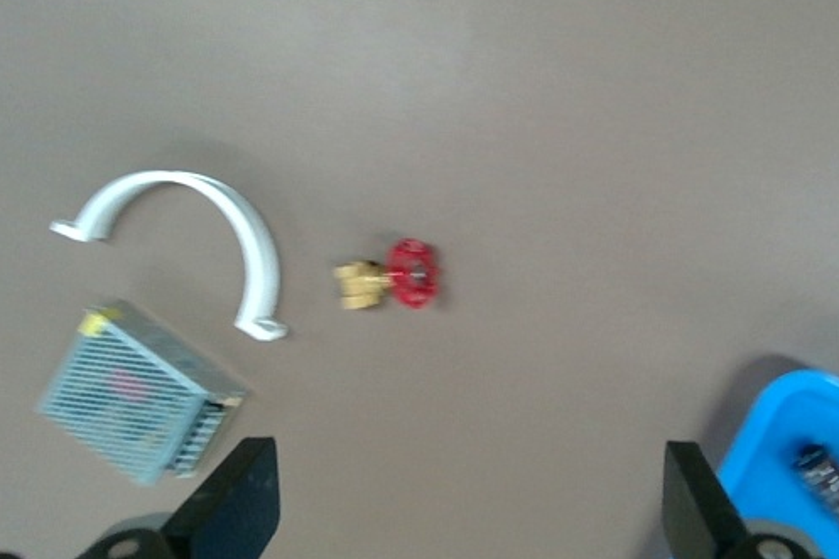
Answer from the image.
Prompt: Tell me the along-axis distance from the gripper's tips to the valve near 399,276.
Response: 30.5cm

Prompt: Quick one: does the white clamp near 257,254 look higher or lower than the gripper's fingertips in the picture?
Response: Higher

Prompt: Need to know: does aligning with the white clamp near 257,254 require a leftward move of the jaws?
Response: Yep

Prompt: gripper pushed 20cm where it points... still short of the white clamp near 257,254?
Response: Yep

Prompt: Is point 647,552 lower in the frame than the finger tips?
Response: Yep

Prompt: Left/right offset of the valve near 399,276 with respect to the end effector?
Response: 7.1cm left

